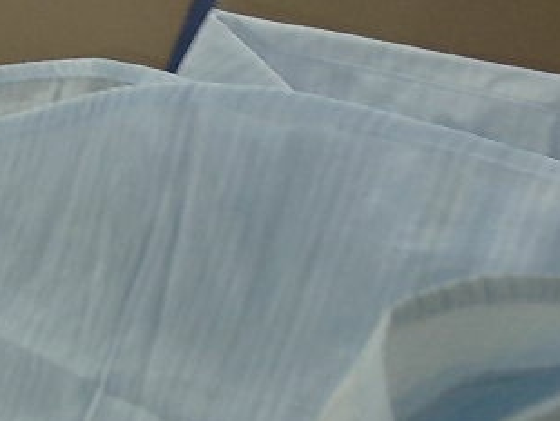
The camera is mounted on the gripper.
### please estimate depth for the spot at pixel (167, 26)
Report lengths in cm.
The camera is 33.5 cm from the spot at pixel (167, 26).

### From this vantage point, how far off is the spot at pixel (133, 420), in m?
Its depth is about 0.341 m.

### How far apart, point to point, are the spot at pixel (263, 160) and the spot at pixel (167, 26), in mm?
My estimate is 69 mm.

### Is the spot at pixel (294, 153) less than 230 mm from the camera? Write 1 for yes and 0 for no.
0

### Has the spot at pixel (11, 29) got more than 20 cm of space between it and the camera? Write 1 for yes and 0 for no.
1

